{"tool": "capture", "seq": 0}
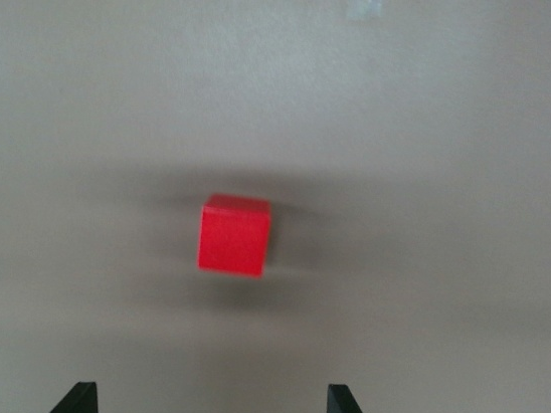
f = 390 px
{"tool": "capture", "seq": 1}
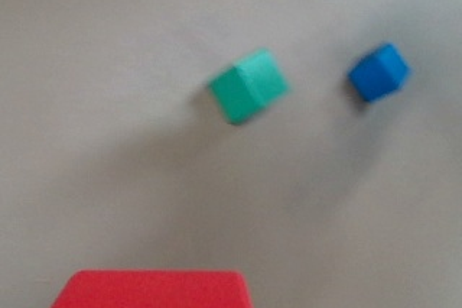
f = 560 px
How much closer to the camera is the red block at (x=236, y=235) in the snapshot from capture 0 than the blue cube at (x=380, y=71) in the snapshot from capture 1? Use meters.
0.421m
